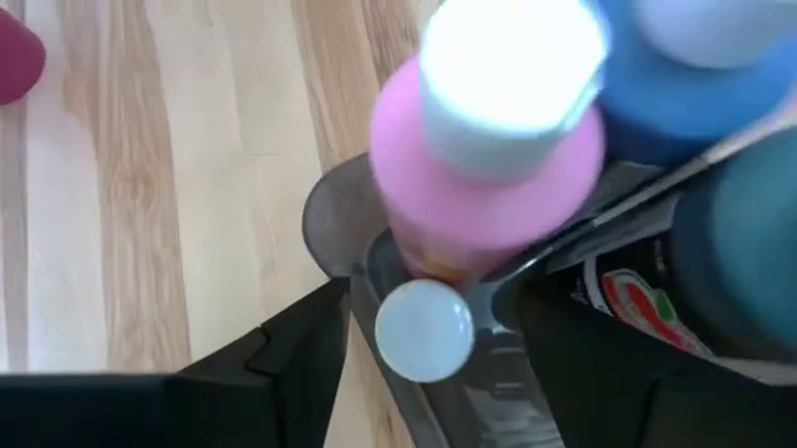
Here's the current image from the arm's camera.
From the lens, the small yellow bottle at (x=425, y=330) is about 11.3 cm away.
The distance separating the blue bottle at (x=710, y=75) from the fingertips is 7.4 cm.
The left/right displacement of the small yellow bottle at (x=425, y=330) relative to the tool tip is 0.3 cm to the left.
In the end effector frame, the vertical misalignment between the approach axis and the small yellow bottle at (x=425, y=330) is 1.2 cm down.
